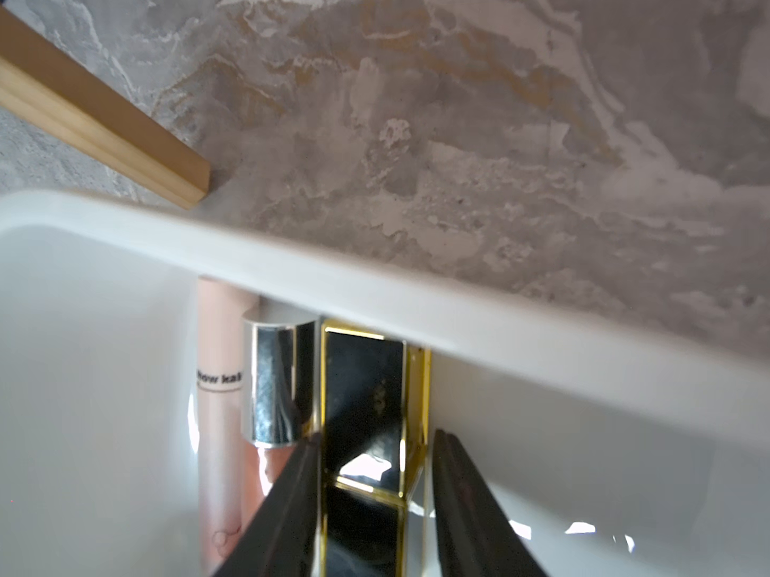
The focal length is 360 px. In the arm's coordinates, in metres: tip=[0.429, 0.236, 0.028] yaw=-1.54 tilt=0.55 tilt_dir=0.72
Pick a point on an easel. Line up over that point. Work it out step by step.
Easel: at (57, 100)
Going straight down, the gripper lands at: (400, 459)
Error right in the picture ≈ -0.071 m
Error up in the picture ≈ 0.084 m
Picture right, in the arm's axes = (cos(yaw), sin(yaw)) = (cos(-1.54), sin(-1.54)) = (0.031, -1.000)
Picture up, in the arm's axes = (-sin(yaw), cos(yaw)) = (1.000, 0.031)
Move = error right × picture right + error up × picture up = -0.071 × (0.031, -1.000) + 0.084 × (1.000, 0.031) = (0.082, 0.074) m
Target = tip + move = (0.429, 0.236) + (0.082, 0.074) = (0.511, 0.310) m
Distance to move = √(0.082² + 0.074²) = 0.110 m
Already lined up (within 0.02 m)? 0.110 ≥ 0.02, so no
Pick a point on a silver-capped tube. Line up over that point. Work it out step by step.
Silver-capped tube: at (276, 383)
Going straight down, the gripper lands at: (400, 459)
Error right in the picture ≈ -0.032 m
Error up in the picture ≈ 0.018 m
Picture right, in the arm's axes = (cos(yaw), sin(yaw)) = (cos(-1.54), sin(-1.54)) = (0.031, -1.000)
Picture up, in the arm's axes = (-sin(yaw), cos(yaw)) = (1.000, 0.031)
Move = error right × picture right + error up × picture up = -0.032 × (0.031, -1.000) + 0.018 × (1.000, 0.031) = (0.017, 0.033) m
Target = tip + move = (0.429, 0.236) + (0.017, 0.033) = (0.446, 0.269) m
Distance to move = √(0.017² + 0.033²) = 0.037 m
Already lined up (within 0.02 m)? 0.037 ≥ 0.02, so no
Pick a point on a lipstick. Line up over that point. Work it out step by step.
Lipstick: at (365, 383)
Going straight down, the gripper lands at: (400, 459)
Error right in the picture ≈ -0.004 m
Error up in the picture ≈ 0.023 m
Picture right, in the arm's axes = (cos(yaw), sin(yaw)) = (cos(-1.54), sin(-1.54)) = (0.031, -1.000)
Picture up, in the arm's axes = (-sin(yaw), cos(yaw)) = (1.000, 0.031)
Move = error right × picture right + error up × picture up = -0.004 × (0.031, -1.000) + 0.023 × (1.000, 0.031) = (0.023, 0.005) m
Target = tip + move = (0.429, 0.236) + (0.023, 0.005) = (0.452, 0.241) m
Distance to move = √(0.023² + 0.005²) = 0.024 m
Already lined up (within 0.02 m)? 0.024 ≥ 0.02, so no
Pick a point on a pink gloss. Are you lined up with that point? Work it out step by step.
Pink gloss: at (218, 359)
Going straight down, the gripper lands at: (400, 459)
Error right in the picture ≈ -0.054 m
Error up in the picture ≈ 0.021 m
Picture right, in the arm's axes = (cos(yaw), sin(yaw)) = (cos(-1.54), sin(-1.54)) = (0.031, -1.000)
Picture up, in the arm's axes = (-sin(yaw), cos(yaw)) = (1.000, 0.031)
Move = error right × picture right + error up × picture up = -0.054 × (0.031, -1.000) + 0.021 × (1.000, 0.031) = (0.019, 0.055) m
Target = tip + move = (0.429, 0.236) + (0.019, 0.055) = (0.448, 0.291) m
Distance to move = √(0.019² + 0.055²) = 0.058 m
Lined up (within 0.02 m)? 0.058 ≥ 0.02, so no
